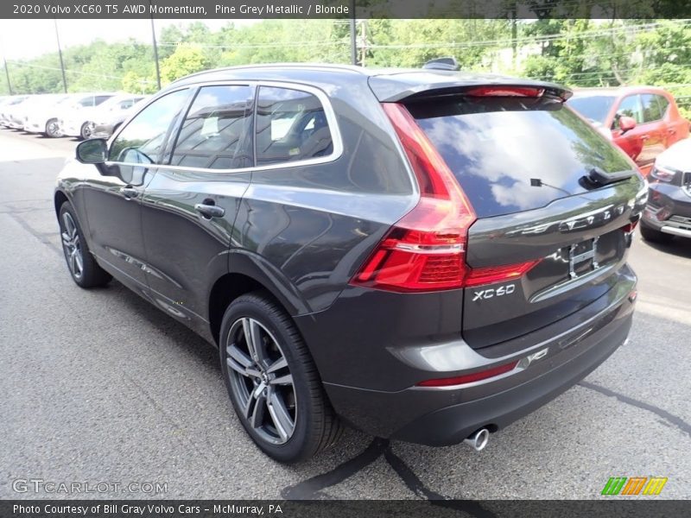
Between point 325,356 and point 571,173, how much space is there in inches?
51.2

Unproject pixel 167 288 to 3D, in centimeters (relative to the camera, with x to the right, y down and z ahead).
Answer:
(-107, 18, 333)

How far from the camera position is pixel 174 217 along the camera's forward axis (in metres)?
3.05

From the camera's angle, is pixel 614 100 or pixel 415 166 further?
pixel 614 100

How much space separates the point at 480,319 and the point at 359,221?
57 cm

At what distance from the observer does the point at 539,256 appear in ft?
6.98

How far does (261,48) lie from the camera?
69.4 metres

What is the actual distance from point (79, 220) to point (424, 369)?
12.0 feet

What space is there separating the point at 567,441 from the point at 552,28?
122 ft

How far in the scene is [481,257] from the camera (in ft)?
6.40

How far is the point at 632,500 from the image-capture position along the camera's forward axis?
2.35m

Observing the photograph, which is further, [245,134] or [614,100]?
[614,100]

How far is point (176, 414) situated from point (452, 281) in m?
1.83

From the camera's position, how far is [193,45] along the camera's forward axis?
61781 mm

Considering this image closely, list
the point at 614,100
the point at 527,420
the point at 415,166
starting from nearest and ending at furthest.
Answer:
the point at 415,166 < the point at 527,420 < the point at 614,100

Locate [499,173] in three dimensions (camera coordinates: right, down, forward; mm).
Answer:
(594, -331, 2137)

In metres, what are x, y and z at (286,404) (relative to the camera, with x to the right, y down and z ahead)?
(-0.27, 0.68, 2.58)

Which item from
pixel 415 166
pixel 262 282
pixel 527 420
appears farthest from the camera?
pixel 527 420

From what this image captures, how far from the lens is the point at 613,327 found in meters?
2.60

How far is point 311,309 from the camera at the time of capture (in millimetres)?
2180

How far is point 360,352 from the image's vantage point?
207 centimetres

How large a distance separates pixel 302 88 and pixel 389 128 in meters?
0.61

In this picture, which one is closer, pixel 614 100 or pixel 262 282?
pixel 262 282
